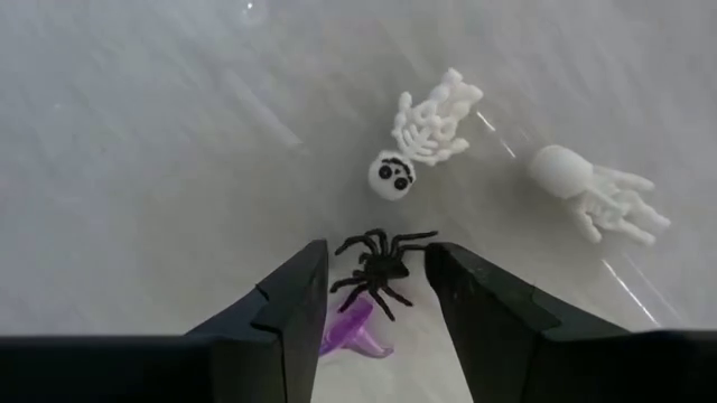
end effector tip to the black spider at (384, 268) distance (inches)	0.2
